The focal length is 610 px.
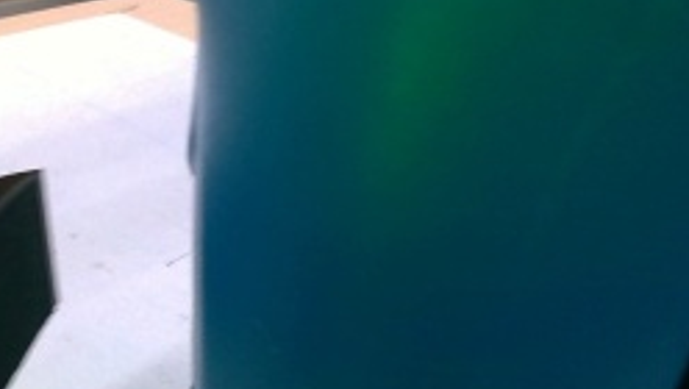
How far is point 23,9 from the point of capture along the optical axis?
2265 millimetres

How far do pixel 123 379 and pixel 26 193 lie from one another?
0.117 metres

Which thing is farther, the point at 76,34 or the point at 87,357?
the point at 76,34

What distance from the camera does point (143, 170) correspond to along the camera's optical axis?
11.20 inches

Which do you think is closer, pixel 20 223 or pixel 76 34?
pixel 20 223

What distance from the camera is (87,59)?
384 mm

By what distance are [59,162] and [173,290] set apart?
0.108m

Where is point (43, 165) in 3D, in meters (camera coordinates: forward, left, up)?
(0.273, 0.145, 0.014)

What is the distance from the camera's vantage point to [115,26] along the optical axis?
44.5cm

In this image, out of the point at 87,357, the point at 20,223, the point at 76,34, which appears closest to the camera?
the point at 20,223

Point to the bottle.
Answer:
(479,187)

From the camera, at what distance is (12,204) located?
0.081 meters

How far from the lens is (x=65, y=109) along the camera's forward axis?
323mm

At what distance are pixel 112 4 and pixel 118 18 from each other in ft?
0.325

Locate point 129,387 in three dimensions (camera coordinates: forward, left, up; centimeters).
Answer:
(18.1, 6.7, -6.0)

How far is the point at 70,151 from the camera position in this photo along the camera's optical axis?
0.288 m

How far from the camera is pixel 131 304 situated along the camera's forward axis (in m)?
0.210

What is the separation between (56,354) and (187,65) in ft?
0.851
